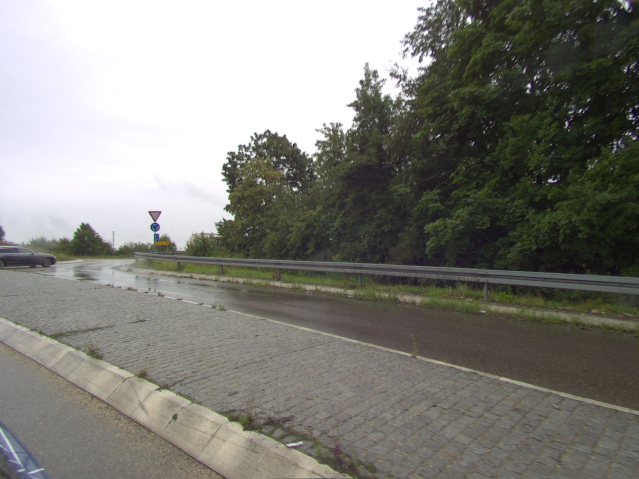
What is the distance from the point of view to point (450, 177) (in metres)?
15.4

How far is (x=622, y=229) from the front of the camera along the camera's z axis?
363 inches

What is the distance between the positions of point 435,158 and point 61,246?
6464cm

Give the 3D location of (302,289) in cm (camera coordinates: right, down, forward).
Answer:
(-55, 156, 1285)

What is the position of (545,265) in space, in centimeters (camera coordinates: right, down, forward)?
(621, 70, 1094)

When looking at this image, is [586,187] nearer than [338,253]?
Yes

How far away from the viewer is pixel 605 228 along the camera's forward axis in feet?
31.7

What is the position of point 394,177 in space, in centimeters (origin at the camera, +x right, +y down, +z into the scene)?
(309, -249, 1635)

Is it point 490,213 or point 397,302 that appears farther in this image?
point 490,213

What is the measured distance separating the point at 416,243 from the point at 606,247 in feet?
18.7

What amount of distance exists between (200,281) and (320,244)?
6801mm

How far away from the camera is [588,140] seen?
1124 cm

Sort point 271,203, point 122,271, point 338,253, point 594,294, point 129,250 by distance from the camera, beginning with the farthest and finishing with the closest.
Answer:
point 129,250 → point 271,203 → point 122,271 → point 338,253 → point 594,294

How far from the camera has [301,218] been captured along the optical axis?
24.3 metres

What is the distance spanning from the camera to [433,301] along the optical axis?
30.8ft

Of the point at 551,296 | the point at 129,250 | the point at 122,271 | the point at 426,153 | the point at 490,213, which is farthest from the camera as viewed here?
the point at 129,250

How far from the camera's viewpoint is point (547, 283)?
8.34m

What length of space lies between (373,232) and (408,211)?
1693 mm

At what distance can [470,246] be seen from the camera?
495 inches

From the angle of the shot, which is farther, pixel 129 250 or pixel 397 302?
pixel 129 250

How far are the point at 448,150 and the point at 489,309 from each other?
676 centimetres

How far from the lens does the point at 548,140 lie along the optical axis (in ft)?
37.4

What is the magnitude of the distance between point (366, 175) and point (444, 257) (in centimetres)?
506
